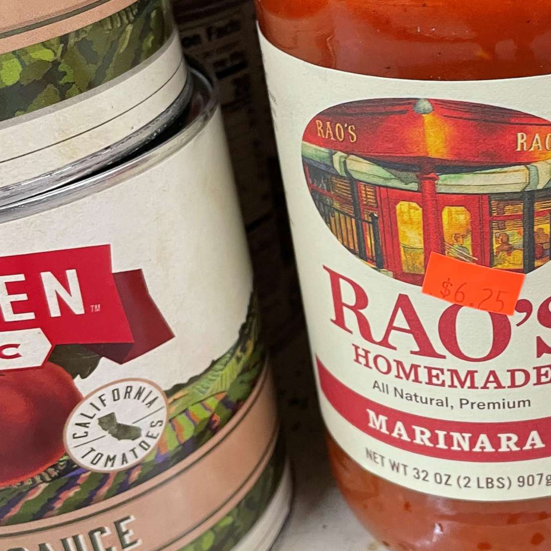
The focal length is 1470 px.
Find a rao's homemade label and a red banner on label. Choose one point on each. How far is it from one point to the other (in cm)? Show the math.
Rao's homemade label: pixel (495, 216), depth ≈ 31.9 cm
Red banner on label: pixel (468, 430), depth ≈ 34.7 cm
Difference across the image ≈ 5.0 cm
Depth difference = 34.7 − 31.9 = 2.8 cm
Straight-line distance = √(difference across the image² + depth difference²) = √(5.0² + 2.8²) = 5.7 cm
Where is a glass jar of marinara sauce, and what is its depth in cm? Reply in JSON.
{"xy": [487, 140], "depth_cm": 31.1}
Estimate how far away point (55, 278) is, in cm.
31.9
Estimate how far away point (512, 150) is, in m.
0.313
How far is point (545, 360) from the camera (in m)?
0.341
